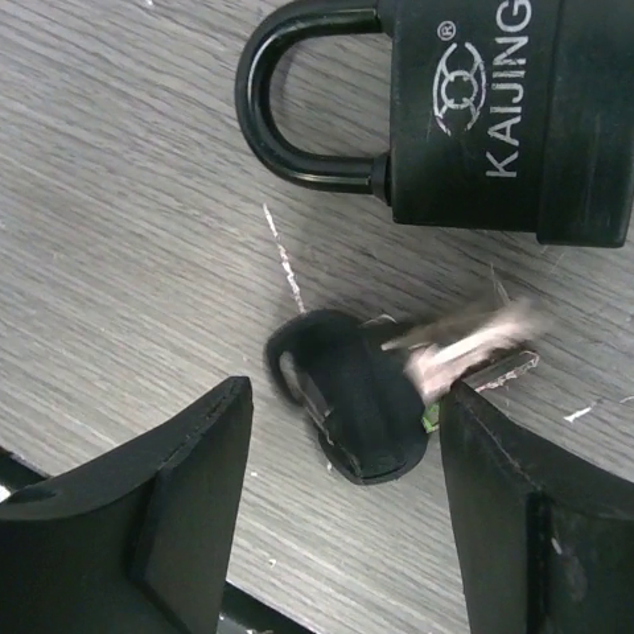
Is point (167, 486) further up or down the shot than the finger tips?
Down.
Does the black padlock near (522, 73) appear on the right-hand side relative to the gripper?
Yes.
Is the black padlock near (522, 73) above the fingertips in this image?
Yes.
